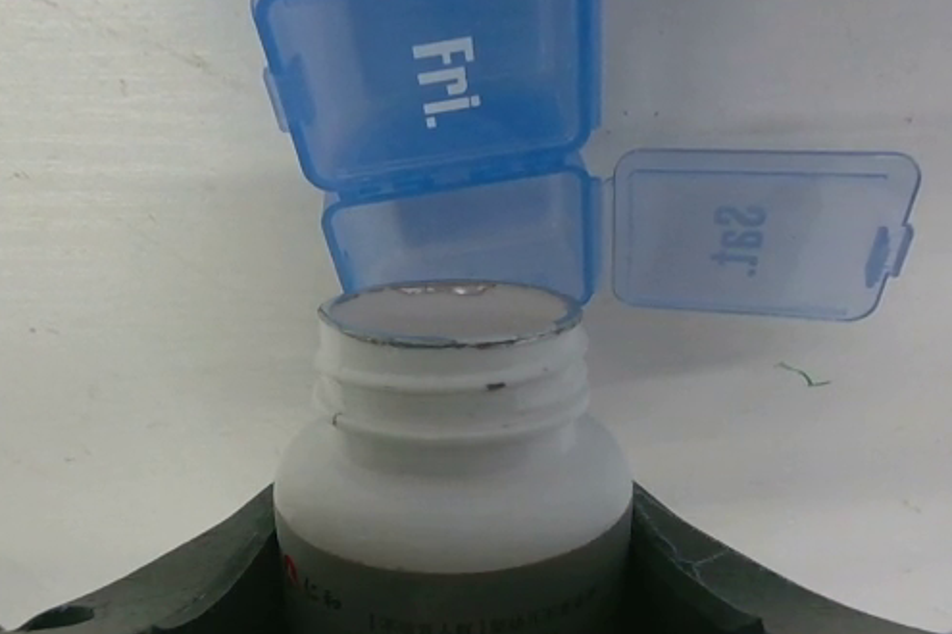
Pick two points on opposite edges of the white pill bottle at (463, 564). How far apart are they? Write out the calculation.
Real span ≈ 4.4 cm
Endpoints: (285, 564), (624, 564)
Span in the image = 624 - 285 = 339 px
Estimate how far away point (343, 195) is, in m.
0.10
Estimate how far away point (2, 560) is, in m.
0.20
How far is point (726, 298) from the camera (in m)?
0.11
